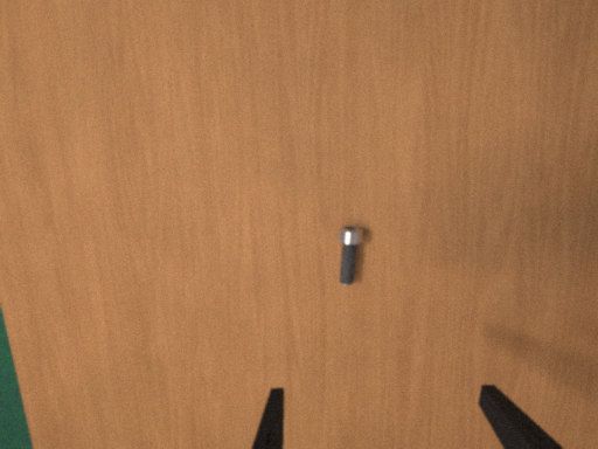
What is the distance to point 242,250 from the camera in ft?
0.854

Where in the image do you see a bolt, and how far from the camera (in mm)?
(348,251), 224 mm

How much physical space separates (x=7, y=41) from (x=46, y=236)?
0.526 ft

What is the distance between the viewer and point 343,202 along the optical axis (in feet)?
0.756

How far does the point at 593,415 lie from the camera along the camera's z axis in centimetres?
21.4

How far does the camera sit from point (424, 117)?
206mm

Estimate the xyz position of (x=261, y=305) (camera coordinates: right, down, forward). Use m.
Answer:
(-0.028, 0.061, 0.266)

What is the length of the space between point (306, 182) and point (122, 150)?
14.9 centimetres

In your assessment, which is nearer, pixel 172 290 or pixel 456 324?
pixel 456 324

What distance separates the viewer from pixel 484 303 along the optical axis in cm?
21.8

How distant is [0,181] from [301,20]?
0.301m

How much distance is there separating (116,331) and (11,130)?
194mm

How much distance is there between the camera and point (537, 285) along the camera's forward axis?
0.681 feet

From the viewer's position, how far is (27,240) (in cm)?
32.3

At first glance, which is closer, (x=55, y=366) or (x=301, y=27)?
(x=301, y=27)

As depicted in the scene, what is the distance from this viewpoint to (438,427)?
9.64 inches

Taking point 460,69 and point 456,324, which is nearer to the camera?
point 460,69

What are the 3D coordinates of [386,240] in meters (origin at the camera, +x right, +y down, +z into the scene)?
(0.056, 0.010, 0.228)
